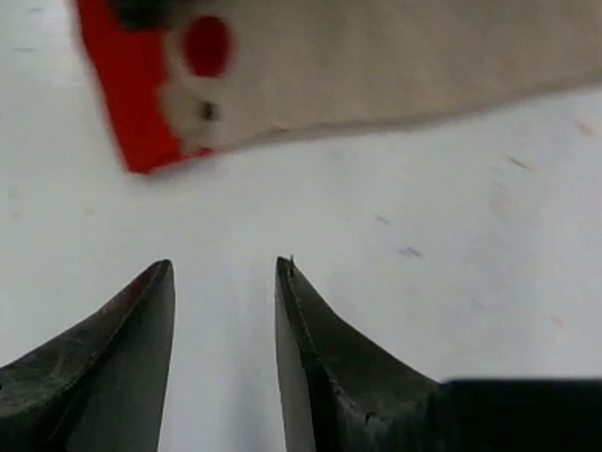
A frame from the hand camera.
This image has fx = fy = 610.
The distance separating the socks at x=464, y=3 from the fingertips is 145 mm.
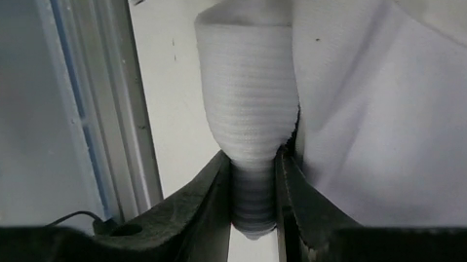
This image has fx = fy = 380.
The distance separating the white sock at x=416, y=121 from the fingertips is 61 mm.
